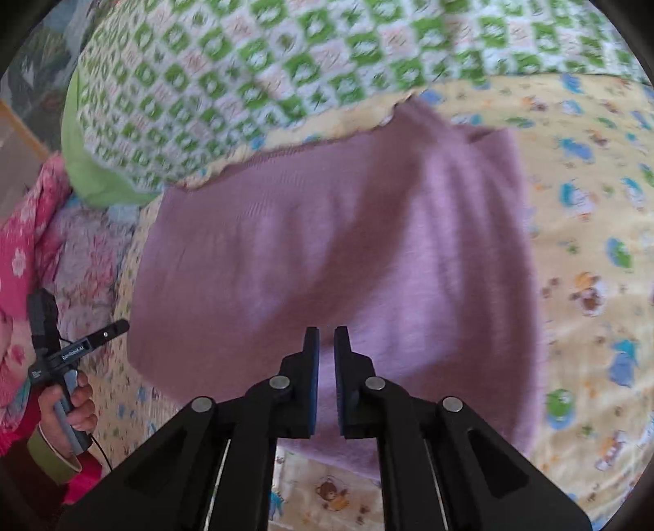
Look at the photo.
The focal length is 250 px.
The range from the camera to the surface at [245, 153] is 33 cm.
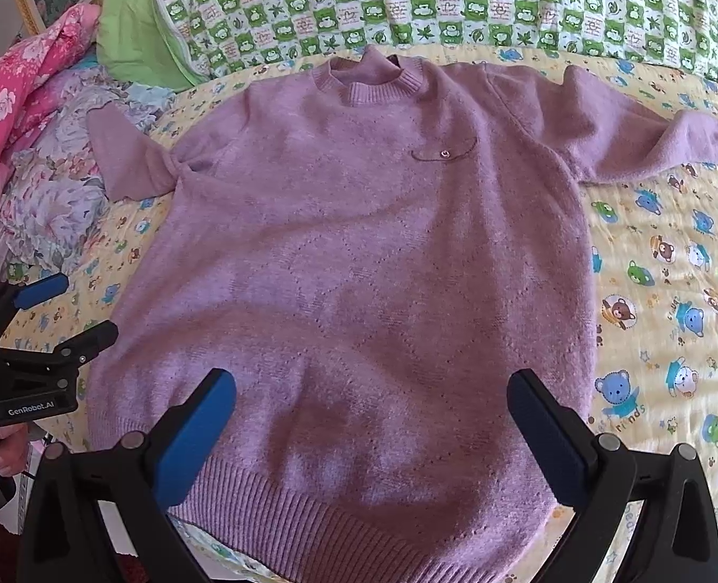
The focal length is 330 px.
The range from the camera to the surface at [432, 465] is 17 cm.
